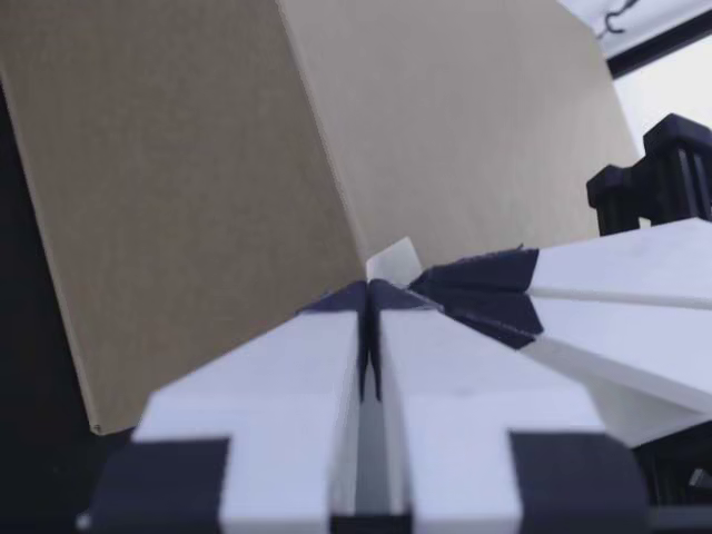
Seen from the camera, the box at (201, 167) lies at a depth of 19.4cm.
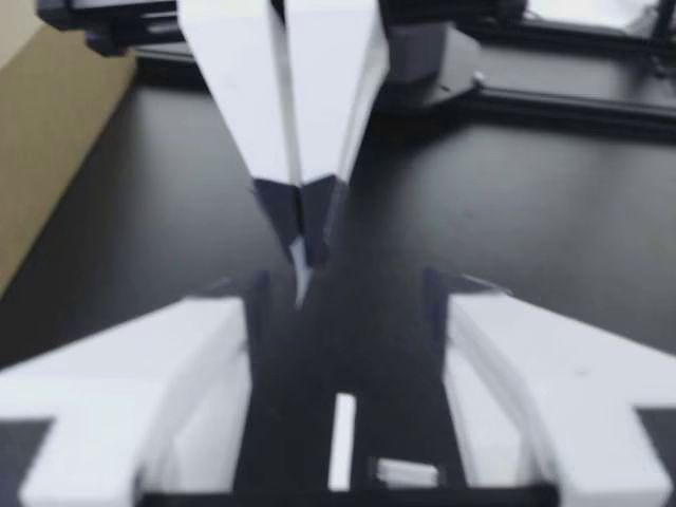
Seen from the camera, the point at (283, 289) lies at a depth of 44.2cm.
